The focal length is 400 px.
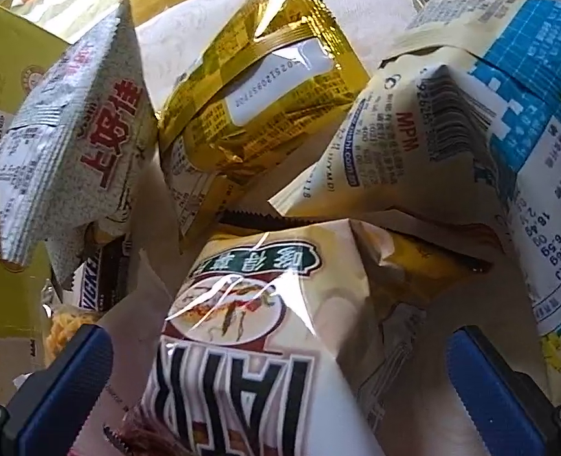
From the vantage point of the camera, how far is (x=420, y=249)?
11.7 cm

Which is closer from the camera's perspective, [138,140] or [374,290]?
[374,290]

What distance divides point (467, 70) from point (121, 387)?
0.16 metres

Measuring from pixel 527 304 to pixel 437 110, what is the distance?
0.09 metres

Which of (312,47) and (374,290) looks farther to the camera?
(312,47)

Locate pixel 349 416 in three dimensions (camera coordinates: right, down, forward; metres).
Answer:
(0.014, 0.040, 0.076)

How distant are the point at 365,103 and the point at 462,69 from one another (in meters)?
0.03

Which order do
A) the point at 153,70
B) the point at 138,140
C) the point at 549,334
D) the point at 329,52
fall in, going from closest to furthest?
the point at 549,334, the point at 329,52, the point at 138,140, the point at 153,70

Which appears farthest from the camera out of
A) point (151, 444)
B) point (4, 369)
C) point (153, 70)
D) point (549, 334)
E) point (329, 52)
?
point (4, 369)

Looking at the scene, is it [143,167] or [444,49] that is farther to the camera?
[143,167]

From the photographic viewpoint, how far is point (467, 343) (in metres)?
0.10

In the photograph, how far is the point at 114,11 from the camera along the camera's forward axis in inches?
5.63

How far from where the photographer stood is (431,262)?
116 millimetres

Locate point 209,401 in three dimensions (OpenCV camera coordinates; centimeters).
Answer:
(-1.7, 4.2, 8.8)

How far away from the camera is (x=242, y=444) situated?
8.5 centimetres

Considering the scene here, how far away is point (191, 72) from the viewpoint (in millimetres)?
168

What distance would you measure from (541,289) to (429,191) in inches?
1.73

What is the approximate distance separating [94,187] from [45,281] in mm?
150

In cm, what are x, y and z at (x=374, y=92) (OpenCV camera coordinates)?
(2.5, -3.6, 10.0)

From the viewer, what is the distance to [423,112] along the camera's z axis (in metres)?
0.09

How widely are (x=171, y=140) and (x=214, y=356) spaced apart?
0.11m

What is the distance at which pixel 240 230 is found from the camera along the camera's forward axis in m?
0.18

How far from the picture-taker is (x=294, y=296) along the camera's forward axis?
0.09 meters
